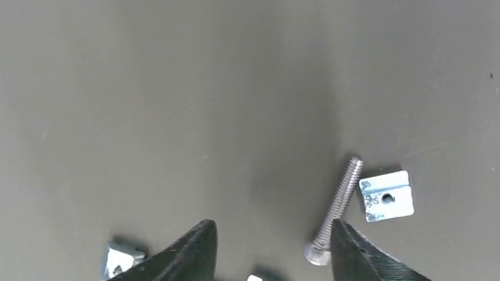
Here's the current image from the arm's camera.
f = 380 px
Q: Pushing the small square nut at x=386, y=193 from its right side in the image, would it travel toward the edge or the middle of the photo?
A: the middle
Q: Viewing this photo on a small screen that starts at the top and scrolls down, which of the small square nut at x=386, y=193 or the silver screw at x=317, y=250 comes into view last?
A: the silver screw
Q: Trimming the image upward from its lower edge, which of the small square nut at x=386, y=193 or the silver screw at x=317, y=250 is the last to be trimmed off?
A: the small square nut
